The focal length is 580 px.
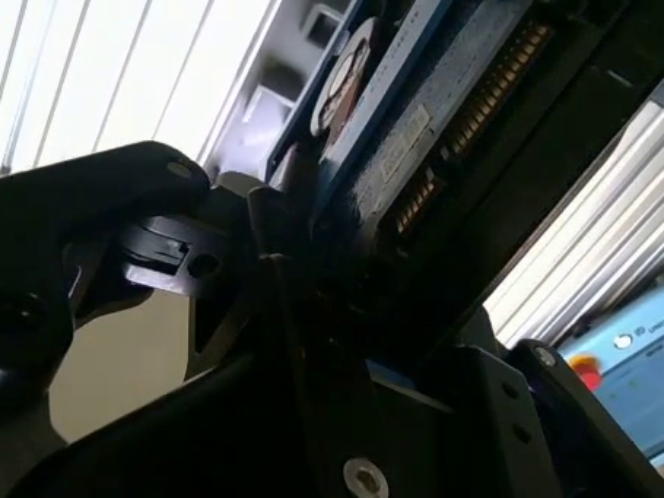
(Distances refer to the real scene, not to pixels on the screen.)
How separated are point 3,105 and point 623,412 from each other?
65.3 cm

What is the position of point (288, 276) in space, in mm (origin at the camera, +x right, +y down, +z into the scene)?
(-7, 4, 91)

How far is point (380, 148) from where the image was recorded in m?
0.112

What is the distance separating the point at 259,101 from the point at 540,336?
37.0 centimetres

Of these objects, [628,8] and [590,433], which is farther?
[590,433]

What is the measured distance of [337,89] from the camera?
0.496 ft

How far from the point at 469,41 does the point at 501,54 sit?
0.011 meters

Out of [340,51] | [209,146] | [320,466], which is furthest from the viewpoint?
[209,146]

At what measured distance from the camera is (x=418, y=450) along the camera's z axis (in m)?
0.084

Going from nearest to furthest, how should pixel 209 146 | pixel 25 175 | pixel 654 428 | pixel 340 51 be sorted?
pixel 25 175, pixel 340 51, pixel 209 146, pixel 654 428

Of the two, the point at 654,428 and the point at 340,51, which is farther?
the point at 654,428

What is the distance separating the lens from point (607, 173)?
49.5 centimetres

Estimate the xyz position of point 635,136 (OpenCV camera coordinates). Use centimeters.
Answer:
(25.4, -9.4, 47.7)

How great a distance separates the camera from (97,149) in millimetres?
475

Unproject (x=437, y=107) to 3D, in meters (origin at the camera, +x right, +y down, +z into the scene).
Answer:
(0.018, -0.024, 0.098)

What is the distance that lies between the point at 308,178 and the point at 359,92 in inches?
0.94

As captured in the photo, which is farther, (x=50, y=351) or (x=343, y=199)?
(x=343, y=199)

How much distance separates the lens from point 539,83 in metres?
0.084

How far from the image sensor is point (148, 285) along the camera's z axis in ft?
0.341

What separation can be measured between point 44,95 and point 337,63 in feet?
1.230

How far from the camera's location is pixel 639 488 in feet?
0.296

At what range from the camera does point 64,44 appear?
1.407 ft

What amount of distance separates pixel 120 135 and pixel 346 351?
43.7 centimetres
